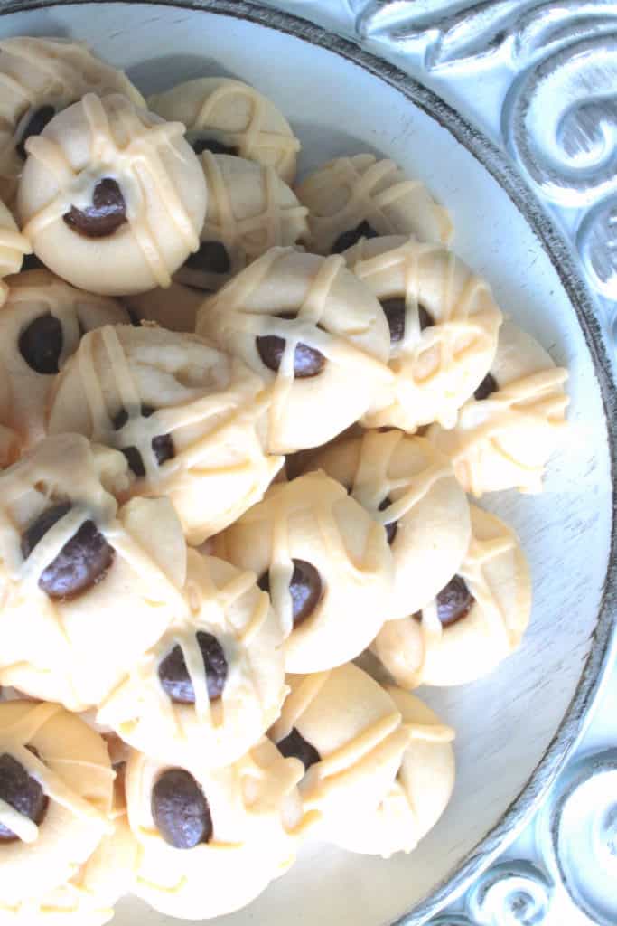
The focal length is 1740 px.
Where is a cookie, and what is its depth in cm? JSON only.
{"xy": [172, 420], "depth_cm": 35.4}
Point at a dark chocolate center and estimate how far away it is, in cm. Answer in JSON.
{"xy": [71, 556], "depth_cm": 33.7}
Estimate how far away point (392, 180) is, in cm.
41.1
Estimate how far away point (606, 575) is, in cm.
43.1
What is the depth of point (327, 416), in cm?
37.7
